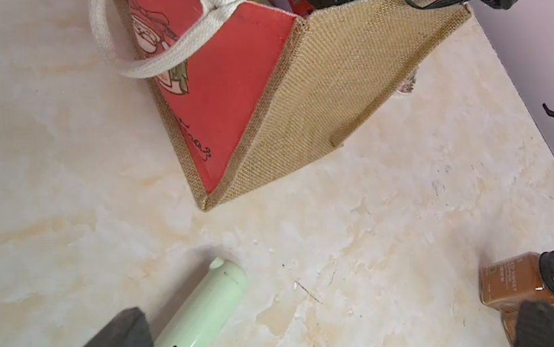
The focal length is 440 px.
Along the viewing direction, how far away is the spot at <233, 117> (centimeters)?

Around 34.9cm.

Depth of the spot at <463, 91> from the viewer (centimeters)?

The spot at <463, 91> sits about 68.0cm away.

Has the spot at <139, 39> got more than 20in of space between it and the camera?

Nope.

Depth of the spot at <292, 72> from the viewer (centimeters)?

It's about 28.9cm away.

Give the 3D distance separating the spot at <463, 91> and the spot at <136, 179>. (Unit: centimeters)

51.7cm or so.

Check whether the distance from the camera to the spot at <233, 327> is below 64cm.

Yep.

